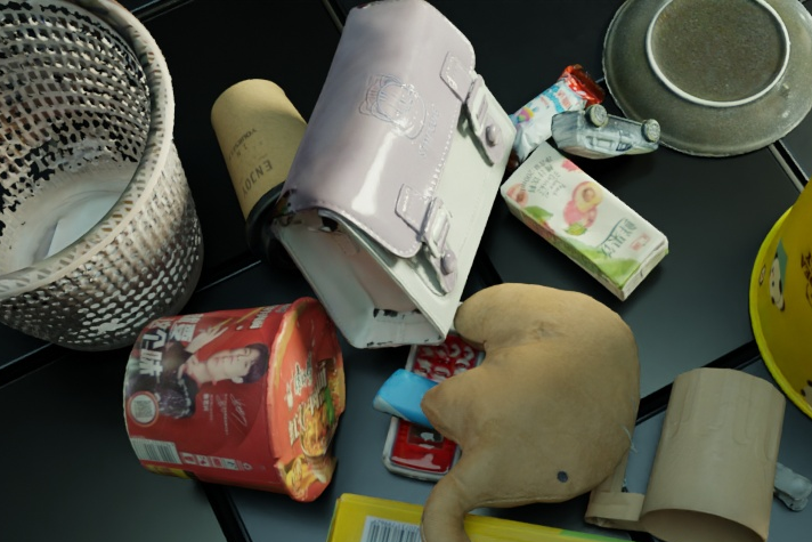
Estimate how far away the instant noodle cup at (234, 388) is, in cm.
70.3
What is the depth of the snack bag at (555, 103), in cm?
82.2
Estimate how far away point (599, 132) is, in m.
0.772
